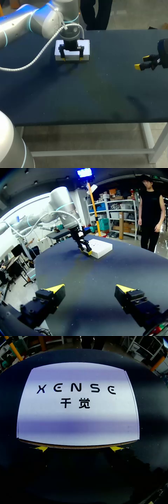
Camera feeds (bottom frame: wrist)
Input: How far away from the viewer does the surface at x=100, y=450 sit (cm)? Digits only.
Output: 11.9
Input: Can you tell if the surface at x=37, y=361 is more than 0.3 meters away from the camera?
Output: No.
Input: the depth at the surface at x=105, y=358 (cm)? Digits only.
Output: 16.6
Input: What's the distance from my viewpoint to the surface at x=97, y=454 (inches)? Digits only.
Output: 4.7
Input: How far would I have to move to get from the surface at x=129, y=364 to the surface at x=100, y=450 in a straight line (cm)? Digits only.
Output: 29.1
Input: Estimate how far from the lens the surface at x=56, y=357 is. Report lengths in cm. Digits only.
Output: 15.3
